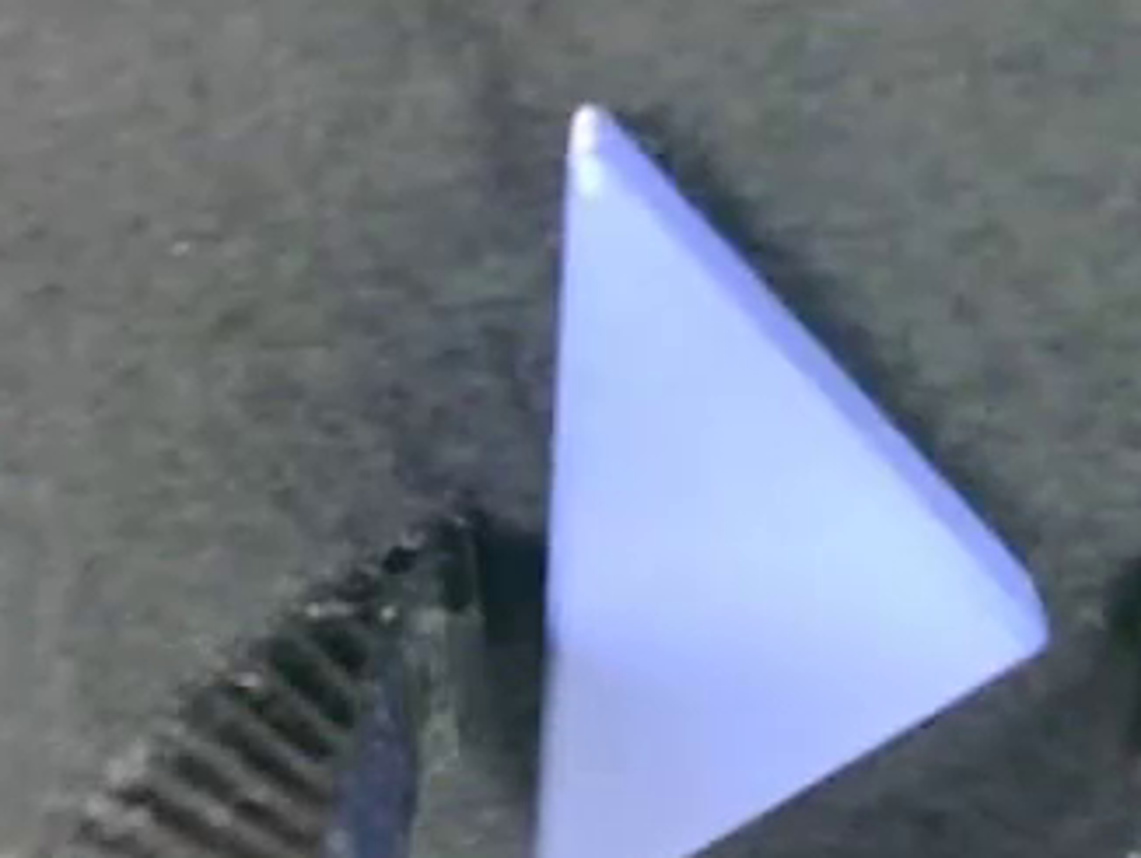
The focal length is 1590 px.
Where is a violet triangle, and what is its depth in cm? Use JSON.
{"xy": [740, 520], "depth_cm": 10.6}
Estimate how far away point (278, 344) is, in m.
0.111
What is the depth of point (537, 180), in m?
0.104
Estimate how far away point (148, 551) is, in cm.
12.0
